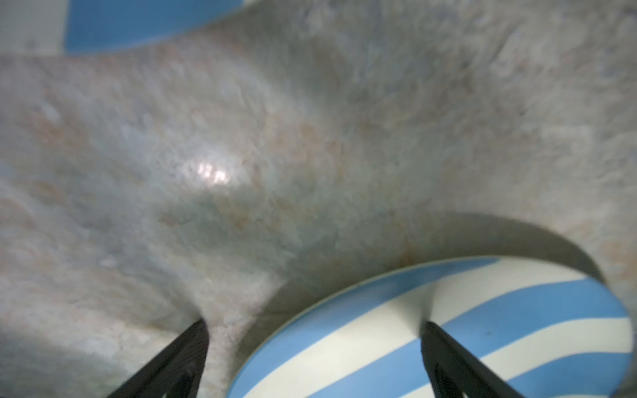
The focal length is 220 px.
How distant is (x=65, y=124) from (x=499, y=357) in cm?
18.2

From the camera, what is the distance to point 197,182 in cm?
6.9

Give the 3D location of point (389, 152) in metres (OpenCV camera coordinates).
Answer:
(0.023, -0.014, 0.069)

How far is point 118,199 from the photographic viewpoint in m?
0.070

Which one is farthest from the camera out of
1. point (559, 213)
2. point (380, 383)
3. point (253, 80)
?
point (380, 383)

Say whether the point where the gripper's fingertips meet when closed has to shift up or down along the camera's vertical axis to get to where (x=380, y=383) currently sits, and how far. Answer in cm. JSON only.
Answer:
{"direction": "down", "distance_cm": 3.2}

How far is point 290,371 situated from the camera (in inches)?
3.87

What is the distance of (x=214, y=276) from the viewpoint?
84 mm

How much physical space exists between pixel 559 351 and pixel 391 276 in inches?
3.76

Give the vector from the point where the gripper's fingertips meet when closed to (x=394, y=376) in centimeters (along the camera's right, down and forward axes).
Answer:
(3.8, 2.7, 1.1)

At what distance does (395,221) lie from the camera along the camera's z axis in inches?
3.10

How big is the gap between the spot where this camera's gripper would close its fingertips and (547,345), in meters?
0.108

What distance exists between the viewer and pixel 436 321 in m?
0.092

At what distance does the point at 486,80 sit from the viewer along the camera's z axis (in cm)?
6.2

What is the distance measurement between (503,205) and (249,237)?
0.296 ft

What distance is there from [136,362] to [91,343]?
0.066ft

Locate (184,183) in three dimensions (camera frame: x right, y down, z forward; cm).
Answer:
(-4.0, -0.5, 6.9)

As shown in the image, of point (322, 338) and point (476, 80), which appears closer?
point (476, 80)

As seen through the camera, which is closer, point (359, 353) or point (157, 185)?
point (157, 185)

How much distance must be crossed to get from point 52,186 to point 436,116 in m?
0.117

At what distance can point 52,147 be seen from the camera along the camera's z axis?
0.207 feet

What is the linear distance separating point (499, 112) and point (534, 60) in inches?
0.53

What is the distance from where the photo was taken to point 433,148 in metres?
0.069

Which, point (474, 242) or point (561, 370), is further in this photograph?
point (561, 370)

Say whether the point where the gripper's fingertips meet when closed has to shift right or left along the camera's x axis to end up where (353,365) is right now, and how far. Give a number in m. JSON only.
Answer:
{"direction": "right", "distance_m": 0.017}

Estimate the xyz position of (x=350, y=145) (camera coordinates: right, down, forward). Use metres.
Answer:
(0.011, -0.016, 0.067)

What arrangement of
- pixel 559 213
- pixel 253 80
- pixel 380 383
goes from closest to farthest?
pixel 253 80 → pixel 559 213 → pixel 380 383
